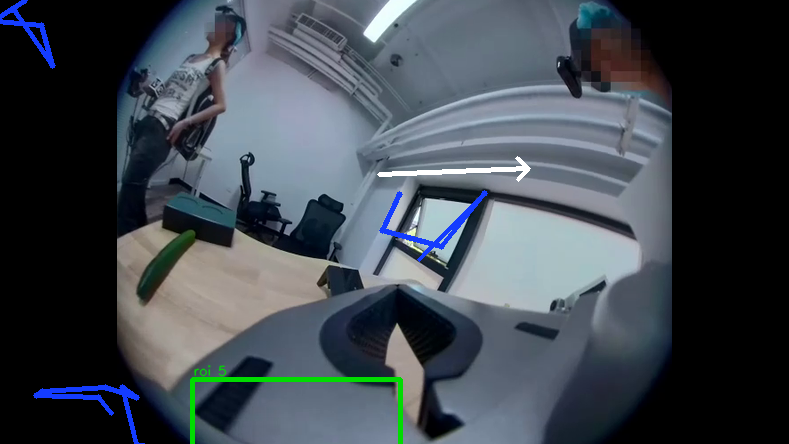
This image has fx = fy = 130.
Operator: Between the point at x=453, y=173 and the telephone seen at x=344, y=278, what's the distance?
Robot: ~1246 mm.
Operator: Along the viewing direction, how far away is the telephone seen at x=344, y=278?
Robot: ~367 mm.
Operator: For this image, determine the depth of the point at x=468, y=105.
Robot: ~650 mm.
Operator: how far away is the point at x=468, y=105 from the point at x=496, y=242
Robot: ~1071 mm.
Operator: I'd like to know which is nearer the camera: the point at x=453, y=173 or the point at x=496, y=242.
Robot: The point at x=496, y=242.
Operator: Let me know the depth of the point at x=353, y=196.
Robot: ~2340 mm.
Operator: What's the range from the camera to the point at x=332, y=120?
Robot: ~1773 mm.
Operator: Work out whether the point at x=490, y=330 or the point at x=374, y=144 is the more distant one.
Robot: The point at x=374, y=144.
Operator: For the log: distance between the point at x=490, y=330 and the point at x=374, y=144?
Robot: ~2038 mm.
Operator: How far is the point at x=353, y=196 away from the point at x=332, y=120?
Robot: ~1353 mm.
